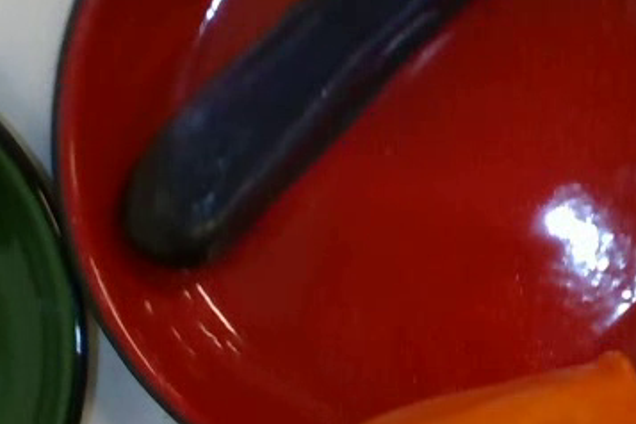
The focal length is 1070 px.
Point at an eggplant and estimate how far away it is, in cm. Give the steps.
Position in the image: (264, 118)
Opposite edges: (281, 18), (366, 103)
Size in the image = sqrt((366 - 281)^2 + (103 - 18)^2) = 120 px
Actual size ≈ 3.7 cm
Depth = focal length * actual size / size in the image = 1070 * 3.7 / 120 = 33.0 cm
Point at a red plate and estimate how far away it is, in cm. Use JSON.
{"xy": [604, 166], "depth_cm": 35.8}
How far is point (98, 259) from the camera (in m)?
0.355
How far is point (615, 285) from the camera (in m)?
0.359
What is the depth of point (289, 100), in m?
0.338
